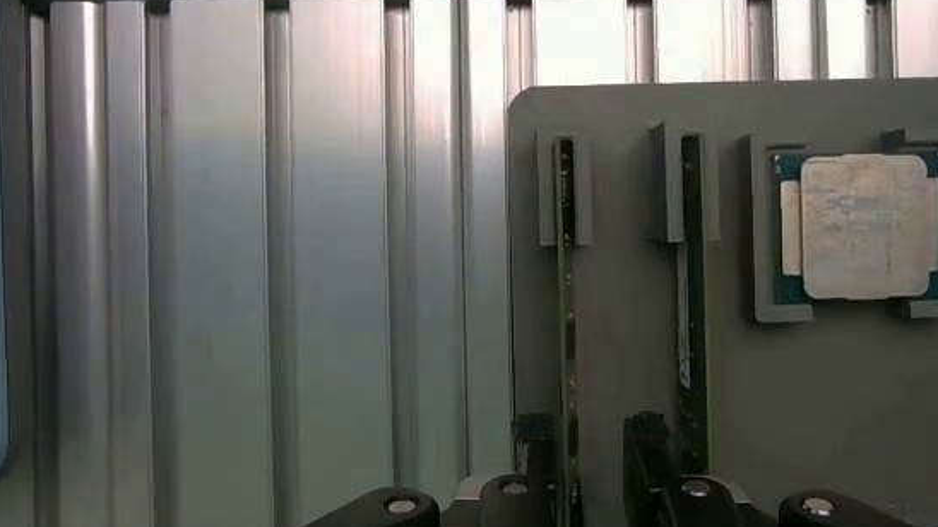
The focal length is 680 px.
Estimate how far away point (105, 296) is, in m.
0.220
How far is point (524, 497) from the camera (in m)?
0.107
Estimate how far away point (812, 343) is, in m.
0.213
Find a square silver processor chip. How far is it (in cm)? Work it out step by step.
Location: (872, 207)
Opposite edges: (870, 154), (870, 298)
Size in pixels = 298 - 154 = 144 px
Physical size ≈ 4.3 cm
Depth = focal length · physical size / size in pixels = 680 · 4.3 / 144 = 20.3 cm
